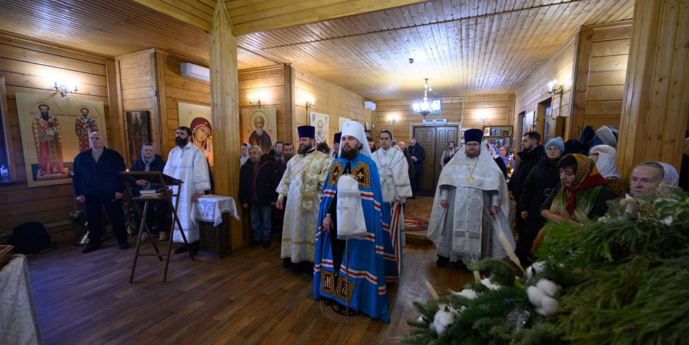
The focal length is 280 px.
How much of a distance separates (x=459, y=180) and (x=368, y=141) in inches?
92.1

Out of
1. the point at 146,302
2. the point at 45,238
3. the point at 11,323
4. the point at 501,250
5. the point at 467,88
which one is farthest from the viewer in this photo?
the point at 467,88

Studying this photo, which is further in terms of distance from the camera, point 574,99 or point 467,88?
point 467,88

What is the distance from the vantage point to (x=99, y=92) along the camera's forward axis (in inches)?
221

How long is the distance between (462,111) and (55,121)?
11448 mm

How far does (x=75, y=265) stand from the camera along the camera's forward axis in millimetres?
3881

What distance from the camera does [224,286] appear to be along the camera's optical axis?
3.30 metres

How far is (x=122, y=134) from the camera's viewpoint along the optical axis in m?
5.87

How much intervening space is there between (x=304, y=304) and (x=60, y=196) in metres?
5.20

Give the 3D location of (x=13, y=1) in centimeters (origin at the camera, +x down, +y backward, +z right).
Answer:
(-215, -355, -417)

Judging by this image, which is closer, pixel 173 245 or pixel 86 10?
pixel 86 10

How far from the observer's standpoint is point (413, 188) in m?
8.17

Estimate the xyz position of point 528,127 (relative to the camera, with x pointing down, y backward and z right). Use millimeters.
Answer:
(-1183, -7395, 4814)

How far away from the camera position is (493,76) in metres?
7.69

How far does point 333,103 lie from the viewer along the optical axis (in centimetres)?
891

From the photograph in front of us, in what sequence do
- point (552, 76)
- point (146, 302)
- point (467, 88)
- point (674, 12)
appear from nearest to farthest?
point (674, 12)
point (146, 302)
point (552, 76)
point (467, 88)

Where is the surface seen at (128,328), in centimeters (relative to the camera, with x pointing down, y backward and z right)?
(139, -252, -193)

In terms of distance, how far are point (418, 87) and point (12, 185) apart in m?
9.63

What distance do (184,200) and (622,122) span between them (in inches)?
201

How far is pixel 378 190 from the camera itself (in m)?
2.71

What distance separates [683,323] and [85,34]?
673 cm

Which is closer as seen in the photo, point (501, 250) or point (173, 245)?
point (501, 250)

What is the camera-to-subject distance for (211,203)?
3.90m
